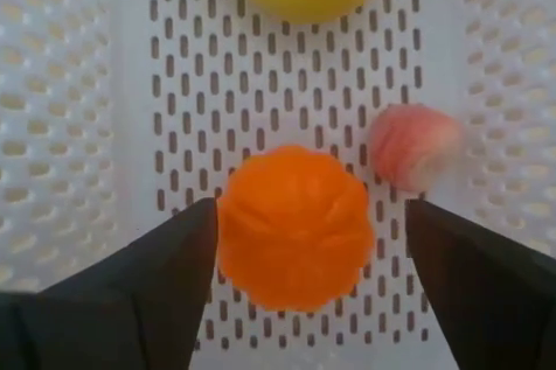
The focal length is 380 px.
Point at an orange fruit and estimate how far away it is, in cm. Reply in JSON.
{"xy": [294, 225], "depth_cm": 11.1}
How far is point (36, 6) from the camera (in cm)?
9.6
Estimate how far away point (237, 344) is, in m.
0.151
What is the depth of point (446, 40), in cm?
14.7
